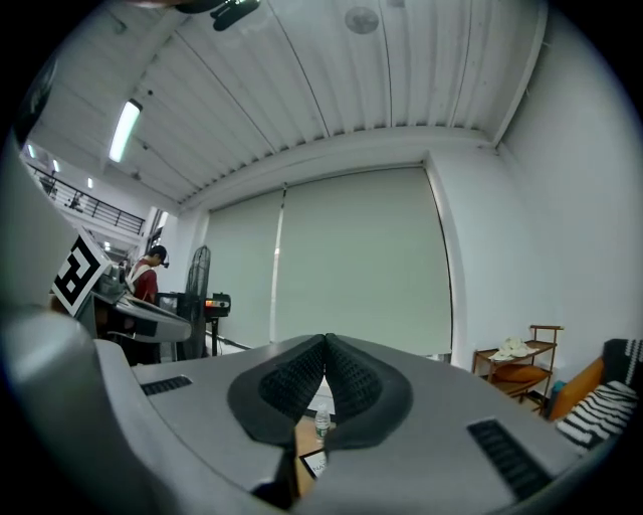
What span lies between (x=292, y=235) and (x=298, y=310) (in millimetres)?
880

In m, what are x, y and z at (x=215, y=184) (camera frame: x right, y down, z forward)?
(-1.989, -1.326, 2.282)

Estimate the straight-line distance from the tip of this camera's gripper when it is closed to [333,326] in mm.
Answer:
1473

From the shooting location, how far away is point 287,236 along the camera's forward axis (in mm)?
1850

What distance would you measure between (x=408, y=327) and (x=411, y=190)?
4.743 feet

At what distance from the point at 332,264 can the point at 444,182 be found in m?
1.447

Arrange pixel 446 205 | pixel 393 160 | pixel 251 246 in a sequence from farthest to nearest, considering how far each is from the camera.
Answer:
pixel 251 246 → pixel 393 160 → pixel 446 205

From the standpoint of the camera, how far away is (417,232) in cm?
139.0

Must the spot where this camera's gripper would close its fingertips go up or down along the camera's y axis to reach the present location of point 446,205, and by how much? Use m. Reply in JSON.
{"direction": "up", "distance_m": 0.551}

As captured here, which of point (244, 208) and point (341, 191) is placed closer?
point (341, 191)

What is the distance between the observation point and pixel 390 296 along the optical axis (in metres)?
1.336

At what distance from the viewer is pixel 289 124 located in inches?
57.31

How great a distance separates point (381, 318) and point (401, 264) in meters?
0.551

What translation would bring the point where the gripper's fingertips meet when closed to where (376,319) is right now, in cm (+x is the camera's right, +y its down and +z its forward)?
(49.6, 53.2, 121.9)

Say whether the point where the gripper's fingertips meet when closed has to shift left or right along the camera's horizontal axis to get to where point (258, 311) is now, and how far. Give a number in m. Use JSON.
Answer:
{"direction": "left", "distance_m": 0.799}

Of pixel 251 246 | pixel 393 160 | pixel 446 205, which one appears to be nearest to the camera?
pixel 446 205

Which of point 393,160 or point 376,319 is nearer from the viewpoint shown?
point 376,319

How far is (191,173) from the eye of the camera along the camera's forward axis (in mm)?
1998

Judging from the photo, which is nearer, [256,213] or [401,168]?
[401,168]

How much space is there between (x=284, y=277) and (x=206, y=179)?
8.044 ft

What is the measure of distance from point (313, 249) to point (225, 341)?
185.9cm

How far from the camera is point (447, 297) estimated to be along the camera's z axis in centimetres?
116.1

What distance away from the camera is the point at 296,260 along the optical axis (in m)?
1.732

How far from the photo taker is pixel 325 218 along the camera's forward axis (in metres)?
1.749

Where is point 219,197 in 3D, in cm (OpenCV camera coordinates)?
(-190.1, -107.9, 234.3)

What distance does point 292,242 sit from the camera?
180.7 centimetres

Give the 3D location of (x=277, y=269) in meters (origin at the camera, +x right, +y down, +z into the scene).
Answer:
(-0.558, 0.146, 1.783)
